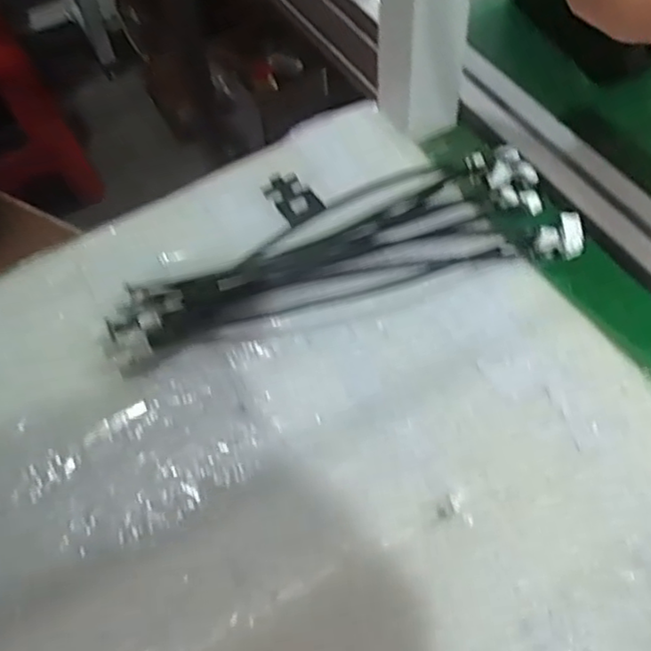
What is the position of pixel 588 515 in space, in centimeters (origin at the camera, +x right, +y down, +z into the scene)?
(11.5, 8.3, 29.7)

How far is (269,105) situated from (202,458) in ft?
3.92

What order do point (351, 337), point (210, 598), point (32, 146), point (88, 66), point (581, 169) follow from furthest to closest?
1. point (88, 66)
2. point (32, 146)
3. point (581, 169)
4. point (351, 337)
5. point (210, 598)

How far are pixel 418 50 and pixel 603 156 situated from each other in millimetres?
137

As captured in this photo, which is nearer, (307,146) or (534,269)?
(534,269)

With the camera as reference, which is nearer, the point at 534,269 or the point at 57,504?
the point at 57,504

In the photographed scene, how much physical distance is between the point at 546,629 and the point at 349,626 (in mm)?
79

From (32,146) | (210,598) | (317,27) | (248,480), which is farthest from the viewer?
(32,146)

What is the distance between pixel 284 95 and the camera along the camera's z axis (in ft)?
4.56

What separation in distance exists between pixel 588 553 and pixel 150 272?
0.26 m

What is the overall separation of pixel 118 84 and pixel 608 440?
5.692 ft

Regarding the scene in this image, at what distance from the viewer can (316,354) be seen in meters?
0.35

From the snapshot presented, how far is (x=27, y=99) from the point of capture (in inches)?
54.47

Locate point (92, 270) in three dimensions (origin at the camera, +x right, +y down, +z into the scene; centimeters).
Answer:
(-13.3, -3.1, 38.8)

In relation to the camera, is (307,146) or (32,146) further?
(32,146)

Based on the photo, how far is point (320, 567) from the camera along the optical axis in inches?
11.38

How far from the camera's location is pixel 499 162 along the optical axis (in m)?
0.41

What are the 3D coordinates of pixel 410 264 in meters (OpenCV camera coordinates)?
(0.048, -0.034, 0.381)

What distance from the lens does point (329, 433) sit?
12.84 inches

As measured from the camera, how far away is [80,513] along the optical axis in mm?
313

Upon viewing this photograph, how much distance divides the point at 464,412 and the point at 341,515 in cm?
7.8

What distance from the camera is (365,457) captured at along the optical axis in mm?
317

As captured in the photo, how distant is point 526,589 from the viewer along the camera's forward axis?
0.923ft
